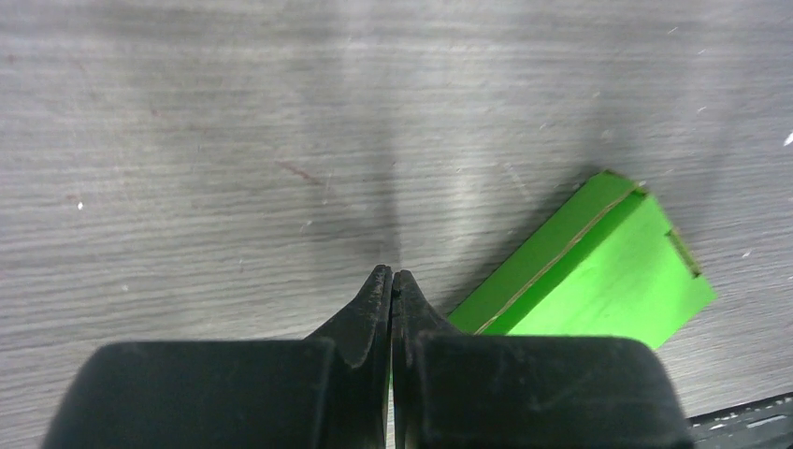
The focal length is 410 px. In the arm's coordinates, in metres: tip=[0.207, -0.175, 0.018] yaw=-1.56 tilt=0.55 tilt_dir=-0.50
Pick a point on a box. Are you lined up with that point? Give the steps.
Box: at (601, 276)
Going straight down, the gripper lands at: (383, 265)
Gap right in the image ≈ 0.078 m
Gap up in the image ≈ -0.002 m
Image right, in the arm's axes = (cos(yaw), sin(yaw)) = (cos(-1.56), sin(-1.56)) = (0.011, -1.000)
Image up, in the arm's axes = (-sin(yaw), cos(yaw)) = (1.000, 0.011)
Move = gap right · image right + gap up · image up = 0.078 · (0.011, -1.000) + (-0.002) · (1.000, 0.011) = (-0.001, -0.078) m
Goal = tip + move = (0.207, -0.175) + (-0.001, -0.078) = (0.206, -0.253) m
Distance to move = √((-0.001)² + (-0.078)²) = 0.078 m
Lined up (within 0.02 m)? 0.078 ≥ 0.02, so no
